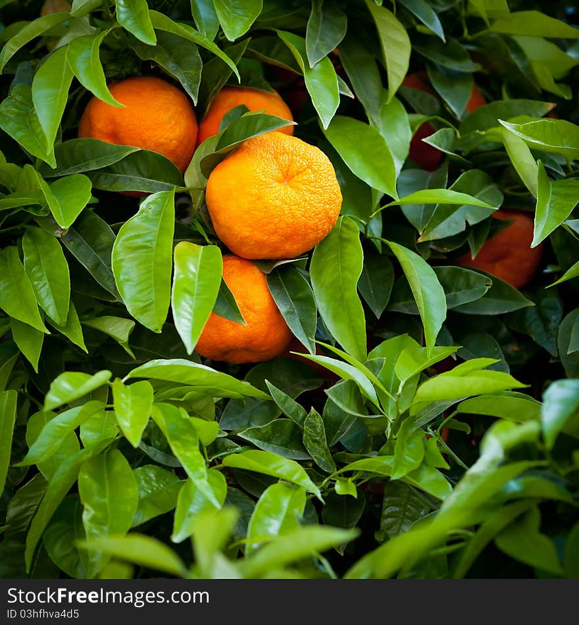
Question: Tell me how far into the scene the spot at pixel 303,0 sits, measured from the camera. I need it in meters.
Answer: Roughly 0.61m

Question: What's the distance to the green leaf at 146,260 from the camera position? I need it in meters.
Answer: Roughly 0.50m

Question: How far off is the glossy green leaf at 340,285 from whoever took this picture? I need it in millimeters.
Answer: Roughly 544mm

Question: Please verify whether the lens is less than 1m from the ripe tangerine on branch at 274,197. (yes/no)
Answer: Yes

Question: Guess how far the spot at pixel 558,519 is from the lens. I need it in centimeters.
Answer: Roughly 44cm

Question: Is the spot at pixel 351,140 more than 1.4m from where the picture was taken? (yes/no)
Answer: No

